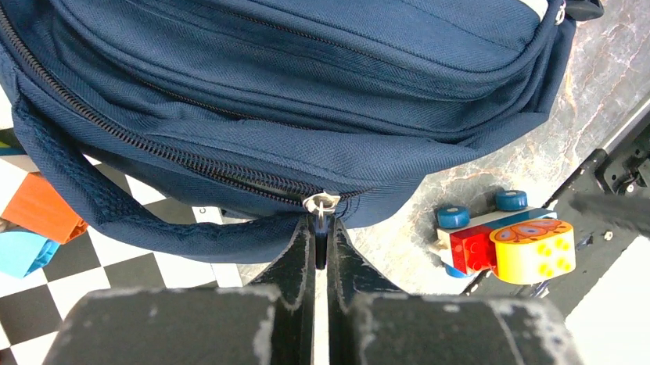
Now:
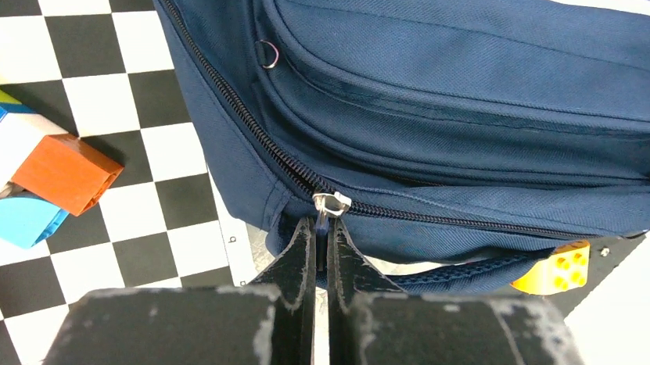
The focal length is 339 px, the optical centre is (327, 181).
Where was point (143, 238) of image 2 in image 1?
[132, 260]
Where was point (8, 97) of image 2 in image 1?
out of view
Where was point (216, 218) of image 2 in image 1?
hidden
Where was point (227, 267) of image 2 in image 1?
[214, 281]
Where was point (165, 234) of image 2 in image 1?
[152, 254]
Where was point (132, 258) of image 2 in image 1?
[123, 279]
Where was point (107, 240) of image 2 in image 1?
[98, 265]
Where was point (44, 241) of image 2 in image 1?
[40, 270]
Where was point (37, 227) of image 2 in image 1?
[28, 257]
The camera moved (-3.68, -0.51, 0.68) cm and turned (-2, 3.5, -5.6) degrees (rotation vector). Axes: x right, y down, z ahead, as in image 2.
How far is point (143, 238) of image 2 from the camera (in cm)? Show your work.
Same point in image 1: (132, 260)
Lens distortion: small
With the camera's turn undone = (132, 260) rotated by (2, -3.5, 5.6) degrees = (98, 229)
Disparity in x = 98 - 143 = -45 px
Pixels from centre = 98 - 327 = -229 px
Depth = (focal length * move right - pixels from centre * move ahead) / disparity = (339 * (-3.68) - (-229) * 0.68) / (-45) = (-1247.52 - (-155.72)) / (-45) = -1091.8 / (-45) = 24.3 cm
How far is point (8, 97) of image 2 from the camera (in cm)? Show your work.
Same point in image 1: out of view, so can't triangulate
Depth: about 20.1 cm
